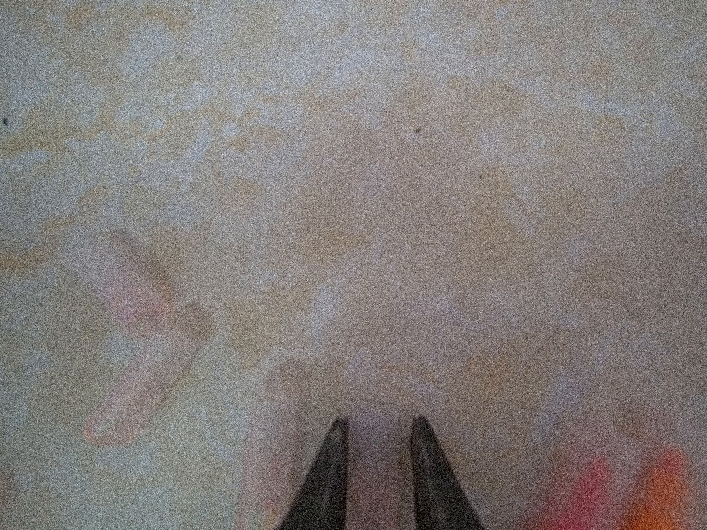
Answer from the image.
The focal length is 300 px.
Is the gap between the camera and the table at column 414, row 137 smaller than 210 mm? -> yes
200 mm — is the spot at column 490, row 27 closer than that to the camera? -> yes
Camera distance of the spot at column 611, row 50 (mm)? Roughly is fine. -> 108
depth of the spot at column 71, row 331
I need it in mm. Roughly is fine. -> 124
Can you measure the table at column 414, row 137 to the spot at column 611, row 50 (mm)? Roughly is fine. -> 82
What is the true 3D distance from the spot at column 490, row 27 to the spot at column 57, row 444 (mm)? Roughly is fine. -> 222
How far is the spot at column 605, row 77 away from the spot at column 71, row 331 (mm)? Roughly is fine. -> 225
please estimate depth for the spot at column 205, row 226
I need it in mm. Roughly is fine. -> 123
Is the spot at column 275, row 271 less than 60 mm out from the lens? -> no
